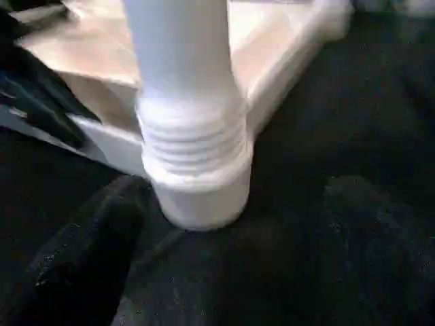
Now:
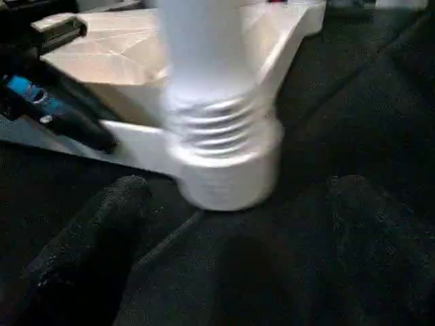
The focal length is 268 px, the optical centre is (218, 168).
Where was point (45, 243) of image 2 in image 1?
[8, 251]
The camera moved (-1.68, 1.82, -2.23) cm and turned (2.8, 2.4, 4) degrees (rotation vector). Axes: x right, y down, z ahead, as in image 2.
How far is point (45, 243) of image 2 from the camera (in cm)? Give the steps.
Match in image 1: (8, 251)
Lens distortion: small
With the camera's turn undone = (8, 251) rotated by (-2.8, -2.4, -4) degrees = (-8, 285)
Shift in x = -8 - 45 = -53 px
Pixels from centre = -8 - 218 = -226 px
Depth = (focal length * move right - pixels from centre * move ahead) / shift = (268 * (-1.68) - (-226) * (-2.23)) / (-53) = (-450.24 - 503.98) / (-53) = -954.22 / (-53) = 18.0 cm
